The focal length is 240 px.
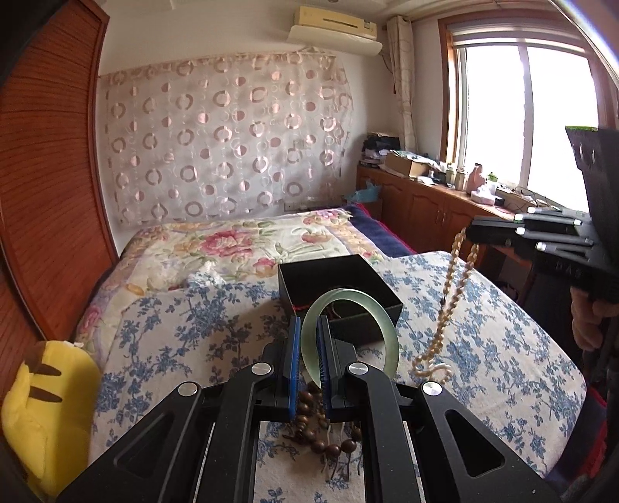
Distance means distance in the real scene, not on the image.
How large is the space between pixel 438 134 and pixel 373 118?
71.3 cm

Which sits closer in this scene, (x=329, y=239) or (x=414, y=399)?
(x=414, y=399)

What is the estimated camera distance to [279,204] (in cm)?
220.3

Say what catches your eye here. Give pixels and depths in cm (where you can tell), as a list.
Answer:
- blue floral bedspread (194, 329): 29.7 cm
- wooden wardrobe (47, 174)
- yellow plush toy (43, 406)
- pale green jade bangle (389, 337)
- open black box (298, 275): 34.8 cm
- cluttered wooden cabinet (433, 201): 147.1 cm

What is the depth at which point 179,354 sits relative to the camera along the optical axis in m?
0.26

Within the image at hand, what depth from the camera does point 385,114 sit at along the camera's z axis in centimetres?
205.4

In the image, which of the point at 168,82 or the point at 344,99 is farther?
the point at 344,99

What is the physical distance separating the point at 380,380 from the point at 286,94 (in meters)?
2.23

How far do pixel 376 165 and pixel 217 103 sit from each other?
60.99 inches

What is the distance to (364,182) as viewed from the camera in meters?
2.22

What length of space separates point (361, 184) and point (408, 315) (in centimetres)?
214.9

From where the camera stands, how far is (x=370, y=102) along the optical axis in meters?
1.96

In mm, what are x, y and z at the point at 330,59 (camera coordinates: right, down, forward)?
(196, -1909, 1609)

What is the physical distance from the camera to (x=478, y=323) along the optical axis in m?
0.30

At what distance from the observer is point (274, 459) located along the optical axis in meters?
0.16

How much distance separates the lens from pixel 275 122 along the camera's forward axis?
1.81 metres

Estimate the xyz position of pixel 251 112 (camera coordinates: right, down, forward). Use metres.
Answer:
(-0.494, -1.288, 1.690)

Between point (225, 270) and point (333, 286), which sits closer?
point (333, 286)
